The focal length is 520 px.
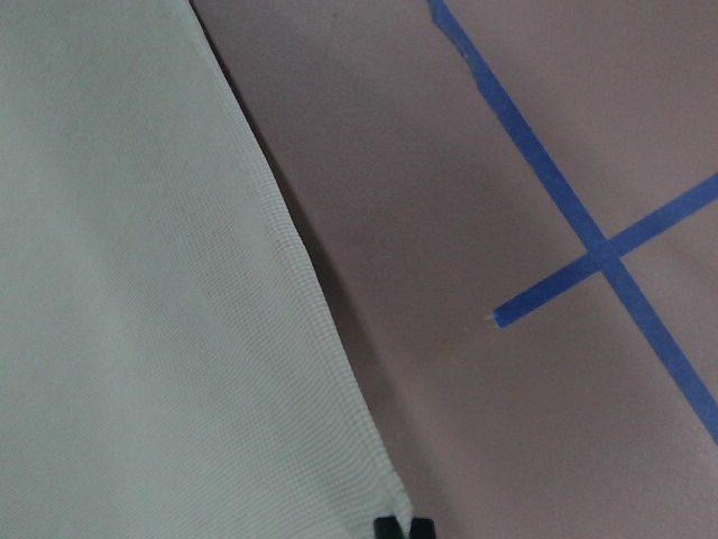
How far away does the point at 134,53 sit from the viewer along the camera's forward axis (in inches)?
11.32

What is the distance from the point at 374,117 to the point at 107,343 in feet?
0.626

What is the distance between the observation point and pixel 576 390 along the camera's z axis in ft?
0.817

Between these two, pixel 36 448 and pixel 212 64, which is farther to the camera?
pixel 36 448

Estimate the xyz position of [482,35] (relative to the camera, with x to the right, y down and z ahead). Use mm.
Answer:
(60, -114, 255)

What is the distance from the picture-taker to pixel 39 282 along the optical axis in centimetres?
30.0

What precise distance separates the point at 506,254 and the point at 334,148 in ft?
0.337

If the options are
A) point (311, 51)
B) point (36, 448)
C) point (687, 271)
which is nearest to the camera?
point (687, 271)

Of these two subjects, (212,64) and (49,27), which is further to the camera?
(49,27)

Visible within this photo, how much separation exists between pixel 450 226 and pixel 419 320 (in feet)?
0.165

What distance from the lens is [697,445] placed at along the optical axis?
0.240 meters

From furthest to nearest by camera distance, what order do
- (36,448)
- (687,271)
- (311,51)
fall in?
(36,448) → (311,51) → (687,271)

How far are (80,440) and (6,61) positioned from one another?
22.7 cm

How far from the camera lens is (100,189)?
0.291m

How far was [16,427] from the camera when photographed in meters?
0.303

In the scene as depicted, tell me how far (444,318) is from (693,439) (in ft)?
0.416

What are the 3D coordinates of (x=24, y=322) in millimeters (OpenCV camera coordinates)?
(-197, 32, 302)

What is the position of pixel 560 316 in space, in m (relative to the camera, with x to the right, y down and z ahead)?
(0.097, 0.023, 0.251)

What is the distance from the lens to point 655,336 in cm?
24.2

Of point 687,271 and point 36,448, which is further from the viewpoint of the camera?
point 36,448

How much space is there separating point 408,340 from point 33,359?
21.9cm

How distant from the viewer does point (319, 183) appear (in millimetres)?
272

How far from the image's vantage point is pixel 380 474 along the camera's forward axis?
0.210m
